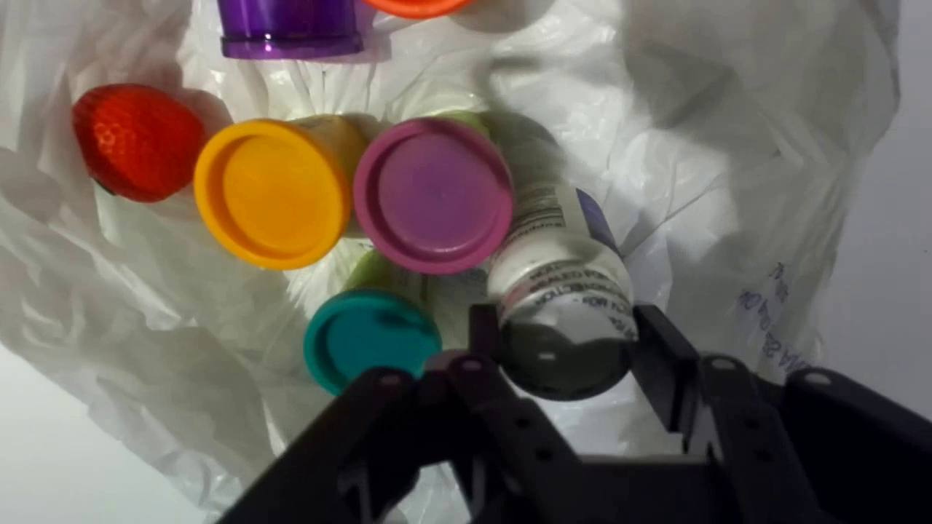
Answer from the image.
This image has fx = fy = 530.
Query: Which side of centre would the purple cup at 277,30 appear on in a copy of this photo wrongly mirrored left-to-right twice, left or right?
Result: left
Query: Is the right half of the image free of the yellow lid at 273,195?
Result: yes
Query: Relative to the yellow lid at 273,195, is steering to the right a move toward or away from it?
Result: away from
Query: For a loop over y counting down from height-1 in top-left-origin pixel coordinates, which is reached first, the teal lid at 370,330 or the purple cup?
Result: the teal lid
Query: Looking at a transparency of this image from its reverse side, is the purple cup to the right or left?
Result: right
